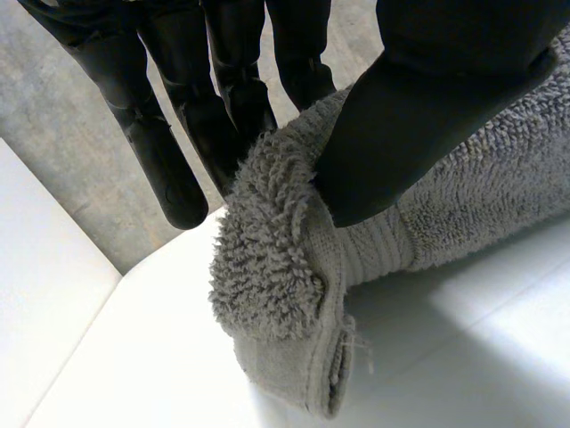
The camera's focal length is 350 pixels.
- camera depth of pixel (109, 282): 58 cm
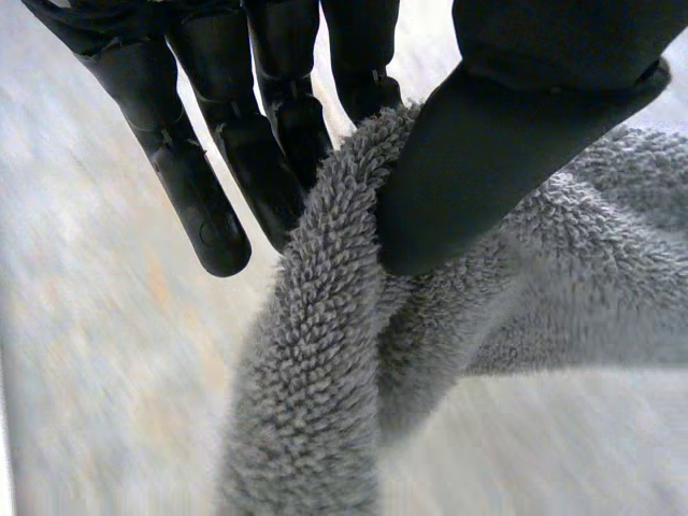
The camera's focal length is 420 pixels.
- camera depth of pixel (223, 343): 59 cm
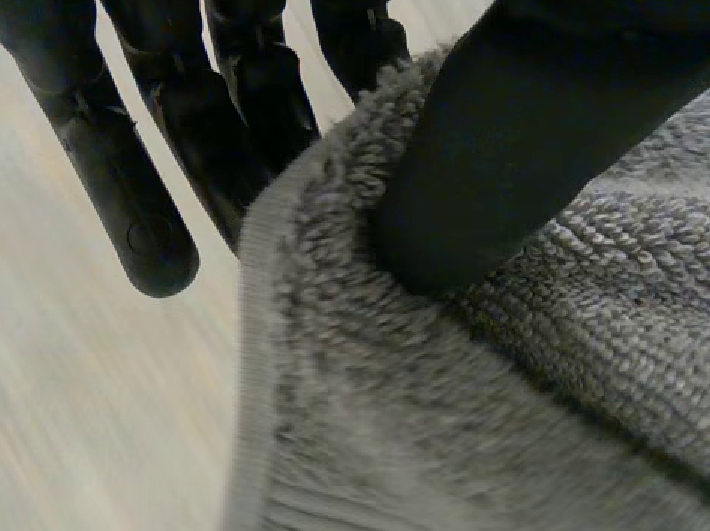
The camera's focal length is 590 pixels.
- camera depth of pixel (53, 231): 56 cm
